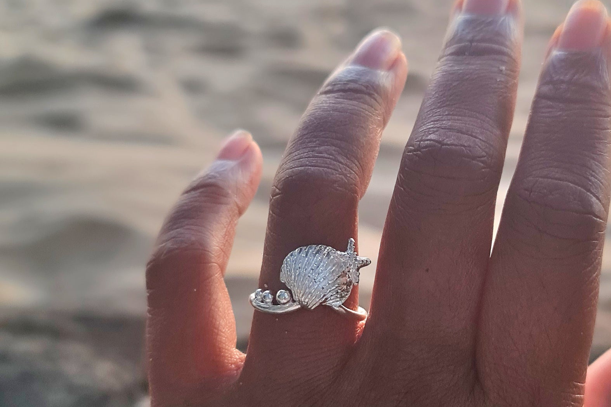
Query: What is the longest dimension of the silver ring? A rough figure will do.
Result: 2 cm
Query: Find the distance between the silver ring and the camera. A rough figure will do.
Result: 19 cm
